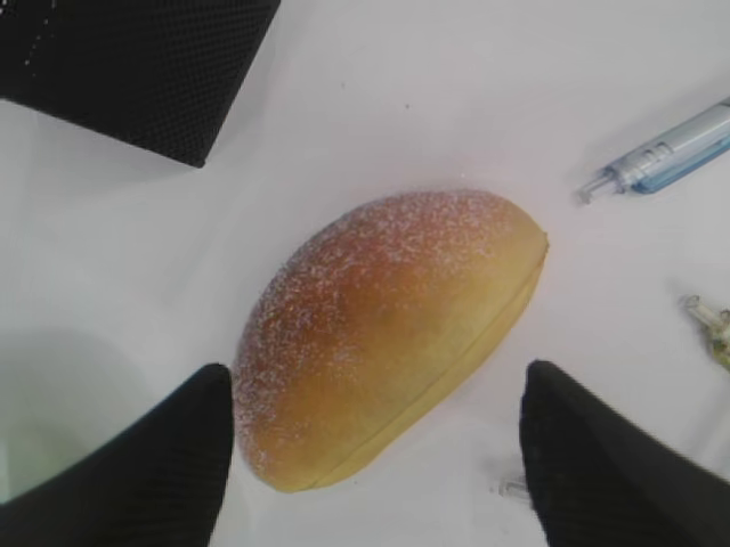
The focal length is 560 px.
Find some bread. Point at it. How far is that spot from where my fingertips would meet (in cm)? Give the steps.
Where the fingertips would meet: at (376, 402), depth ≈ 12.0 cm
Bread: at (389, 331), depth ≈ 14.3 cm
Ahead = object depth - fingertip depth = 14.3 - 12.0 = 2.3 cm
Right of the fingertips ≈ 0.4 cm
Down from the fingertips ≈ -1.2 cm
Total distance = √(ahead² + right² + down²) = √(2.3² + 0.4² + (-1.2)²) = 2.6 cm
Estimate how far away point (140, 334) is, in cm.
21.5
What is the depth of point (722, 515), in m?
0.066
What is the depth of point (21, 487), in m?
0.220
